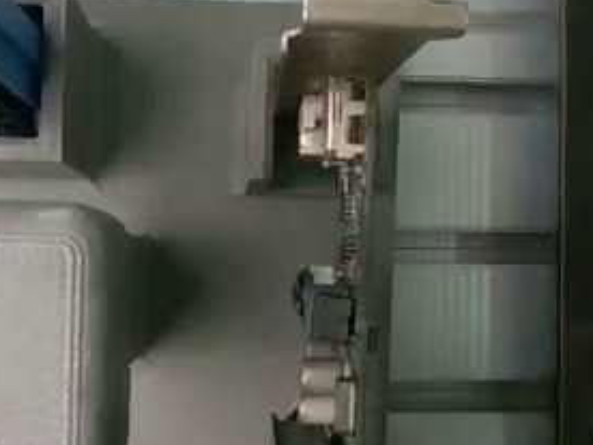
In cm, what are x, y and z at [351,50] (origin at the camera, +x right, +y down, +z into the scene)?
(0.8, -2.6, 13.0)

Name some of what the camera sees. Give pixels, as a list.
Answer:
- thin card (342, 306)

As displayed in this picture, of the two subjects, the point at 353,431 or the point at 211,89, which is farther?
the point at 211,89

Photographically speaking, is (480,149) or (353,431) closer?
(353,431)

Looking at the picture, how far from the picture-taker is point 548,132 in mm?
227

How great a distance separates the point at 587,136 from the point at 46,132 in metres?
0.130

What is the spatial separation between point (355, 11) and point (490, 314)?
12.7cm

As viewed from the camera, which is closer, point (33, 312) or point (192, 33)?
point (33, 312)

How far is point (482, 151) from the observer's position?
0.745ft

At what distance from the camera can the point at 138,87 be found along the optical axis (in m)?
0.219

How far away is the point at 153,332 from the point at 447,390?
3.12 inches

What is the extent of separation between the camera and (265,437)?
0.716 feet

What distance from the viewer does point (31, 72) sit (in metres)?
0.169

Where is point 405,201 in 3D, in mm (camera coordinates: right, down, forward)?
(28, -5, 226)

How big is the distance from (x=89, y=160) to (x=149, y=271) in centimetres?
3.3

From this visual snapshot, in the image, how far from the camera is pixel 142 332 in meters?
0.217

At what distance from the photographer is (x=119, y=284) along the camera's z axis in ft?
0.264

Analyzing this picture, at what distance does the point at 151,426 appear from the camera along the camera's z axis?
21.6 cm
